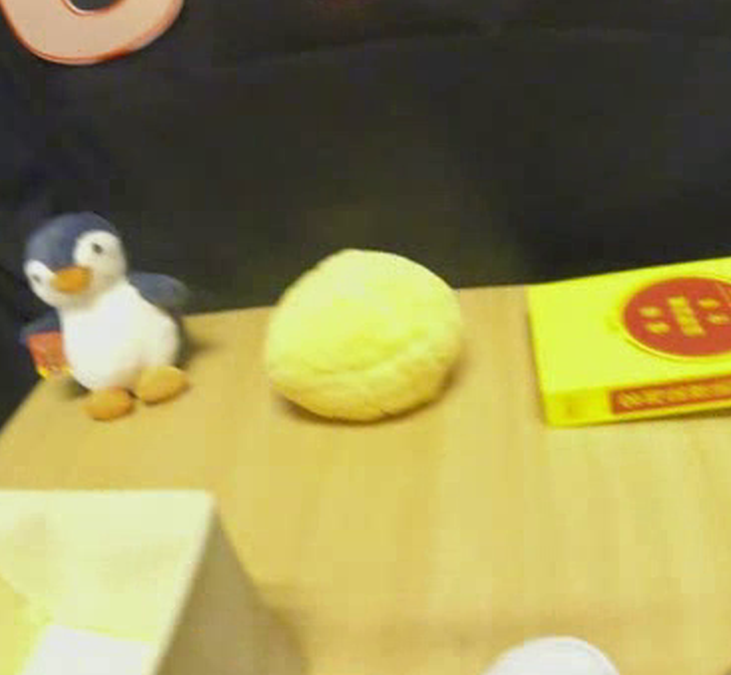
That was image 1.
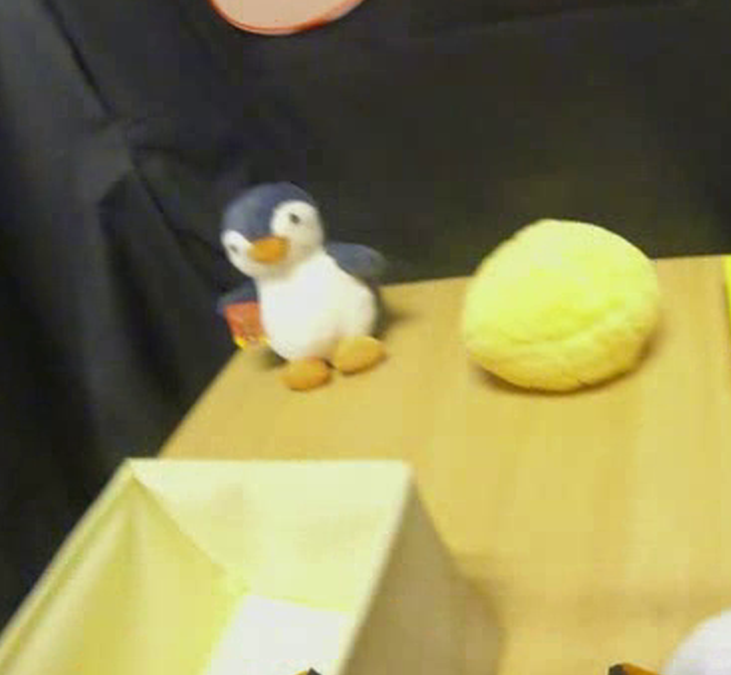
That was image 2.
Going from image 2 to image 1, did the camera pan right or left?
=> Right.
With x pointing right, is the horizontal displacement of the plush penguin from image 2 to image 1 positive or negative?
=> Negative.
